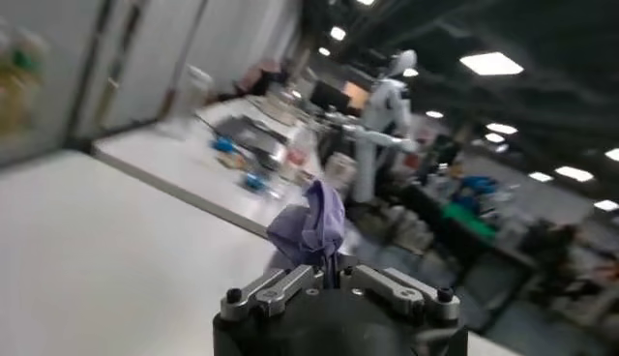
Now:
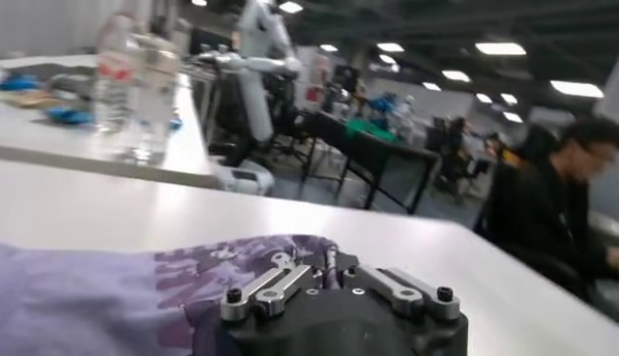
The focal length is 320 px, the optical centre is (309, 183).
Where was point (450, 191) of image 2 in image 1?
[543, 303]
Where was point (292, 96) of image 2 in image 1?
[391, 160]
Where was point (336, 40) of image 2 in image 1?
[444, 109]
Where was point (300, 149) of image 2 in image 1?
[387, 213]
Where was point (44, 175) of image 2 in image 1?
[259, 245]
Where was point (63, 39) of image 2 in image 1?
[218, 75]
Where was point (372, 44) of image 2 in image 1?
[482, 121]
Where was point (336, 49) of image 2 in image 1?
[440, 116]
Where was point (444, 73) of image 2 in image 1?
[558, 167]
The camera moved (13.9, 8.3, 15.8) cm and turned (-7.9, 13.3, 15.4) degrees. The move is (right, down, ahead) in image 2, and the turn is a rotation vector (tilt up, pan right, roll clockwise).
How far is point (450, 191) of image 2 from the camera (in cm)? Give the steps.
Same point in image 1: (543, 303)
Lens distortion: small
Without the rotation = (543, 303) rotated by (7.9, -13.3, -15.4) degrees = (454, 197)
Parallax in y = 197 - 191 = 6 px, too small to triangulate
Depth ≈ 472.0 cm
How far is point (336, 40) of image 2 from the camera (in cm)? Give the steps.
Same point in image 1: (444, 109)
Lens distortion: small
Without the rotation = (444, 109) rotated by (7.9, -13.3, -15.4) degrees = (339, 43)
Parallax in x = 339 - 336 = 3 px, too small to triangulate
Depth ≈ 798.7 cm
